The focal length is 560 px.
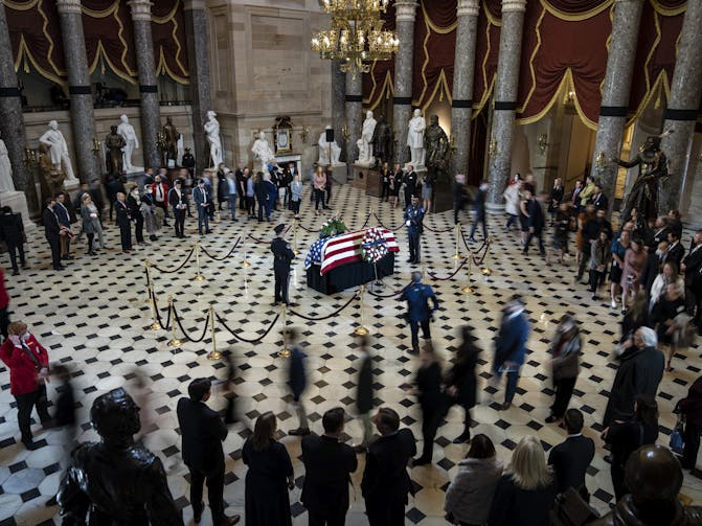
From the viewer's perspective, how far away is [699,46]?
468 inches

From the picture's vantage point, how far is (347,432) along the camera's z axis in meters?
6.49

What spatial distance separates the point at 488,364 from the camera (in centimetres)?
806

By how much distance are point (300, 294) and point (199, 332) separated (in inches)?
88.6

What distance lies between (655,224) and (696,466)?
5.77 m

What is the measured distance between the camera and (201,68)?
19200 mm

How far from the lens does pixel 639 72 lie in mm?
13294

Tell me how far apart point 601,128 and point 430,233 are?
4930mm

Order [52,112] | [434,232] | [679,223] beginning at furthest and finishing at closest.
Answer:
[52,112]
[434,232]
[679,223]

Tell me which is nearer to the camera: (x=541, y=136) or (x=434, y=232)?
(x=434, y=232)

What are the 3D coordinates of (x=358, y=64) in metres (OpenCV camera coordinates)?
(0.14, -3.73, 10.48)

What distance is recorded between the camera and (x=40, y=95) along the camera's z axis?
67.0 ft

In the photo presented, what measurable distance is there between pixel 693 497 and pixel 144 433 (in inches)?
224

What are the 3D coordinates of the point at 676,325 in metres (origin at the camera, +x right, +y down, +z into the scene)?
(4.18, 0.81, 7.09)

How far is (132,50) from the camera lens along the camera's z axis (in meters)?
18.4

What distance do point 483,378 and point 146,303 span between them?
6.01 m

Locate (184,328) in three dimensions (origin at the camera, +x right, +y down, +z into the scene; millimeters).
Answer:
(-2670, 1059, 9024)

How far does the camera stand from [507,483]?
366cm

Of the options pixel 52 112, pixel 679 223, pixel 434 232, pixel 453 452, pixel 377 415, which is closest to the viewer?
pixel 377 415

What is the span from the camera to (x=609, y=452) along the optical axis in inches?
240

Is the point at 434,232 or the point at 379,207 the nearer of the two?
the point at 434,232

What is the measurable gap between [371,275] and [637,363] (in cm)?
618

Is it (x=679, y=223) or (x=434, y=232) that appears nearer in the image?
(x=679, y=223)
